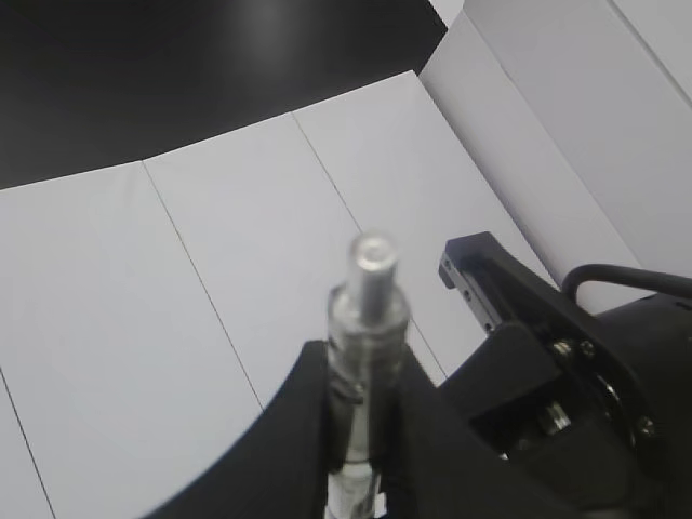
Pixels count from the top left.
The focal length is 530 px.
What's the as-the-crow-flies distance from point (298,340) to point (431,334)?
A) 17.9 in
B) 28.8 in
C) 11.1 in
C
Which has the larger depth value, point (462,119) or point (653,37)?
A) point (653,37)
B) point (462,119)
B
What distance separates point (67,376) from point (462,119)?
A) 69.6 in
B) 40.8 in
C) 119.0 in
B
